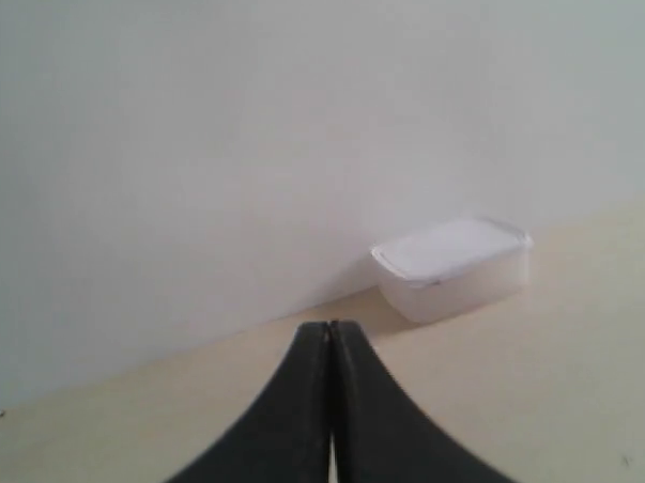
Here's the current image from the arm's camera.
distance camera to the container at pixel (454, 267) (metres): 0.628
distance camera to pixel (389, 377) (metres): 0.090
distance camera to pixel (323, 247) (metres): 0.718
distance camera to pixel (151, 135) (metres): 0.601
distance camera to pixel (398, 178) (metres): 0.714
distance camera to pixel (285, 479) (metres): 0.063
